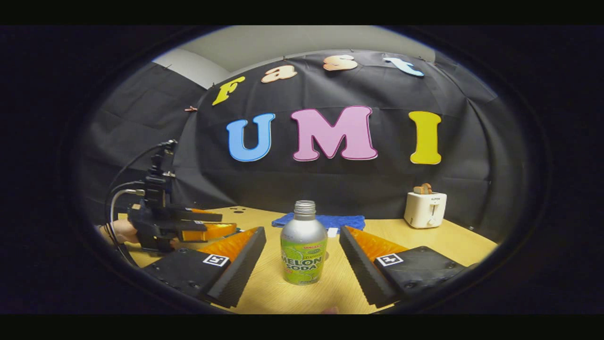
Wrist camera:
point x=285, y=285 depth: 186 millimetres
direct distance point x=216, y=153–point x=345, y=228: 871 millimetres
camera range to point x=216, y=153: 742 millimetres
point x=322, y=148 depth value: 587 millimetres
point x=345, y=228 camera depth: 137 millimetres
point x=346, y=127 observed depth: 539 millimetres
